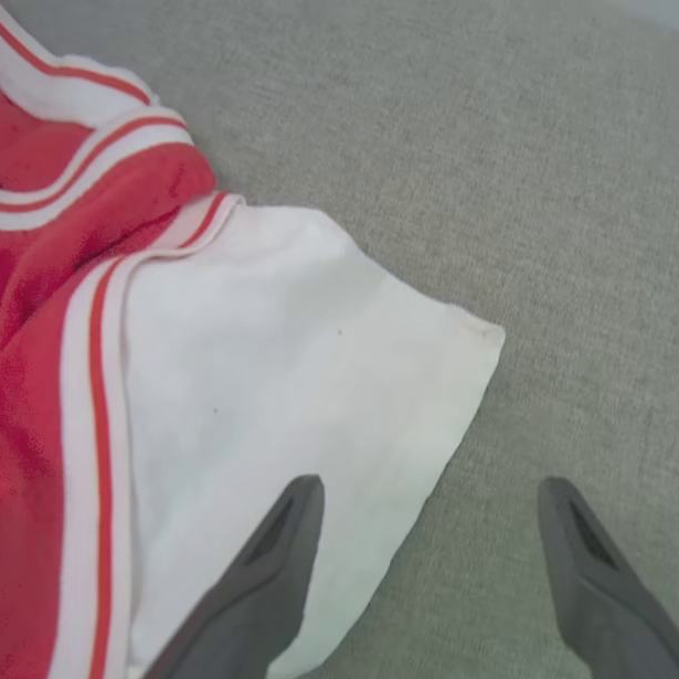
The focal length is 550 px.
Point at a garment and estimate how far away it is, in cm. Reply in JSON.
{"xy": [6, 290], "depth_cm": 14.7}
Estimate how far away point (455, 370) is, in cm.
18.0
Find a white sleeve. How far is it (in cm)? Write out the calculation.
Location: (305, 371)
Opposite edges: (130, 447), (456, 447)
Span in the image = 456 - 130 = 326 px
Real span ≈ 9.4 cm
Depth = focal length × real span / span in the image = 550 × 9.4 / 326 = 15.9 cm
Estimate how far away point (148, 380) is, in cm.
14.9
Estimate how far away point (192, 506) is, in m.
0.153
